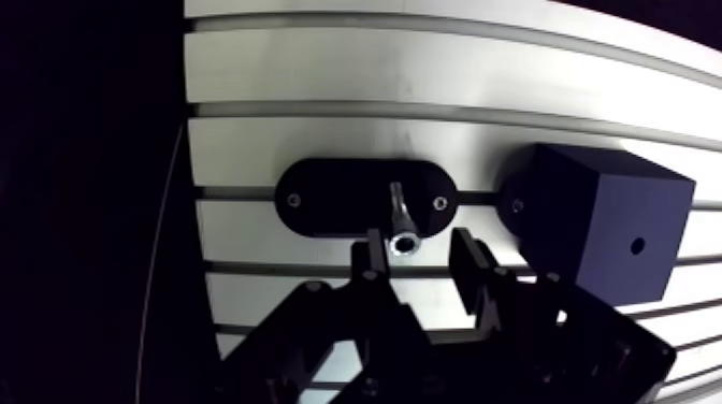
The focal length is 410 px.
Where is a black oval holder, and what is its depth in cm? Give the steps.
Location: (321, 199)
Edges: (274, 198), (457, 198)
Apparent span = 457 - 274 = 183 px
Physical span ≈ 10.3 cm
Distance = focal length * physical span / apparent span = 410 * 10.3 / 183 = 23.1 cm
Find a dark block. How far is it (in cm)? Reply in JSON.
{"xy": [602, 231], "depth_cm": 17.2}
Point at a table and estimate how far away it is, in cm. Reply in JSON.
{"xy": [430, 76], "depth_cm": 21.7}
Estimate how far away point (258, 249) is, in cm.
25.1
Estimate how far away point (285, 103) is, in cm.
22.9
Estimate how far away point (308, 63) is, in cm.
21.5
